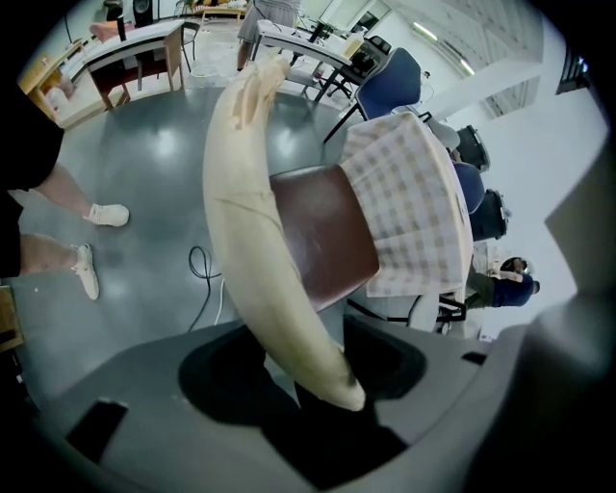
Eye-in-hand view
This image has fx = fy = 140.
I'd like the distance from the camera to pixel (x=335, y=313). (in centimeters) Looks like 86.2 centimeters.
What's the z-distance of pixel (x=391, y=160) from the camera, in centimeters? Estimated at 43.2 centimeters.
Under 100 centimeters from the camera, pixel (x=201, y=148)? Yes.
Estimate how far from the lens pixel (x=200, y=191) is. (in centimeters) Its depth is about 60.2 centimeters.
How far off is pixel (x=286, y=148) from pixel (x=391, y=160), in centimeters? 66.5 centimeters or so.
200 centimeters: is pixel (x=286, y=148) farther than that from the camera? No.
